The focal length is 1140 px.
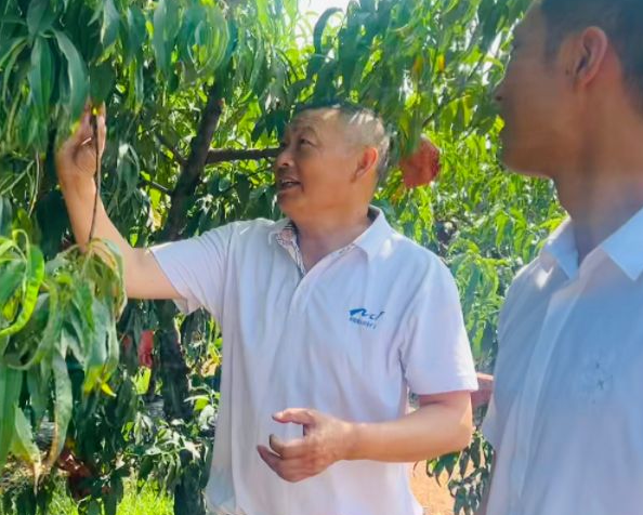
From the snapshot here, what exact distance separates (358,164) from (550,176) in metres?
0.88

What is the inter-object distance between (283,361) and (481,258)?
3.18 feet

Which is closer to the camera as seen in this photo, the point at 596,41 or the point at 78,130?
the point at 596,41

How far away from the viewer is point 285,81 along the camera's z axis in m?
2.19

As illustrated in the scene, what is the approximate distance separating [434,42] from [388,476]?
0.81 meters

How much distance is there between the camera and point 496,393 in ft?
4.30

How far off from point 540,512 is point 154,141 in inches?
62.4

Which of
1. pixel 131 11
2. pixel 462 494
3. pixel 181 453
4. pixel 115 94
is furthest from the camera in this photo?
pixel 462 494

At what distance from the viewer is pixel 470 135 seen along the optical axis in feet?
8.88

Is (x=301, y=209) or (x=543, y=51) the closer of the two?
(x=543, y=51)

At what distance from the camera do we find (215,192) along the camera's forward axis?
8.67 feet

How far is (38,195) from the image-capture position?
1853mm

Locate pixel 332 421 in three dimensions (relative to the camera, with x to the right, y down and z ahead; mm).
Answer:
(17, 250, 1734)

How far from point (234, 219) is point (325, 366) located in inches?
27.6

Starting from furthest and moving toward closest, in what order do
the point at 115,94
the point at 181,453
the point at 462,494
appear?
the point at 462,494 > the point at 181,453 > the point at 115,94

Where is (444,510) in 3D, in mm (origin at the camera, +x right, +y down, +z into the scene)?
(691, 1422, 6406)

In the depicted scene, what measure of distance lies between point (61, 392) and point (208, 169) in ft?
4.71

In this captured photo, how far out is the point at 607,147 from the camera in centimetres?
117

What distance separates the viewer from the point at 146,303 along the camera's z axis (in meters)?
2.43

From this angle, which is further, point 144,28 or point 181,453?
point 181,453

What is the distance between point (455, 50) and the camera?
2303mm

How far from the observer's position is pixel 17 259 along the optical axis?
4.34 ft

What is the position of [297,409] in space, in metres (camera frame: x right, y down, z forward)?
(-0.04, 0.23, 1.73)
